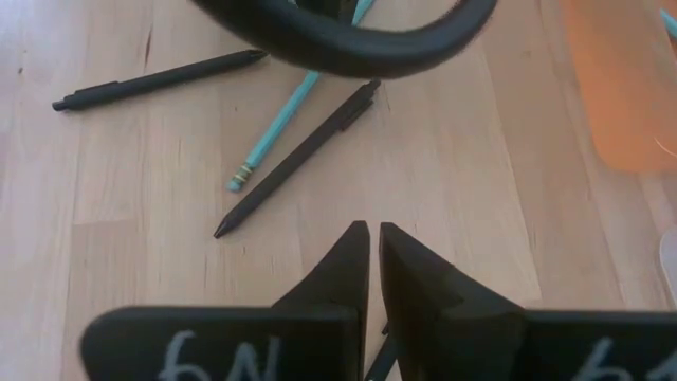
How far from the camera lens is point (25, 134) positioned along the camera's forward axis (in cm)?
22.7

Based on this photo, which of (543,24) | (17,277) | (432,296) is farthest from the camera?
(543,24)

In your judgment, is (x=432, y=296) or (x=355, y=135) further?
(x=355, y=135)

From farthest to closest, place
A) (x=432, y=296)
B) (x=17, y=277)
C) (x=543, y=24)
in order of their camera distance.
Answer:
(x=543, y=24) → (x=17, y=277) → (x=432, y=296)

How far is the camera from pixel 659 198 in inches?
8.68

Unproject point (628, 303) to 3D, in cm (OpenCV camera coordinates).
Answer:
(17.5, 6.8, 20.4)

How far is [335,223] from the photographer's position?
0.214 metres

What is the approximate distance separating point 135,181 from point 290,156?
101 mm

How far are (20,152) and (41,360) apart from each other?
0.431 feet

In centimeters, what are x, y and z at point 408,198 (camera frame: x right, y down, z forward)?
(4.5, 0.5, 21.9)

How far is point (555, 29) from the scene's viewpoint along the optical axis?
0.828ft

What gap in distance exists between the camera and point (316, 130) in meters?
0.225

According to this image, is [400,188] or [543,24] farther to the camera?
[543,24]

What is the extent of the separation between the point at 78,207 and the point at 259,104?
0.433 ft

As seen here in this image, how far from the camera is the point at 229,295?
202 millimetres

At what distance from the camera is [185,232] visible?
211 millimetres

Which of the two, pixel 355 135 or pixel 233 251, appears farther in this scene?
pixel 355 135

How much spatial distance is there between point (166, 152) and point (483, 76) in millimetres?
224

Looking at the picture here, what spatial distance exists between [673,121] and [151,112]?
0.307m

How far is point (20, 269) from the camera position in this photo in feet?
0.670

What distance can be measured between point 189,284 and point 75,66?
6.99 inches

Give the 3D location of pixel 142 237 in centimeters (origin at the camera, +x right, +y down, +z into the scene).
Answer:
(-12.0, 2.9, 21.0)

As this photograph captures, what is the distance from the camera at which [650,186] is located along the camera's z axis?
222 millimetres
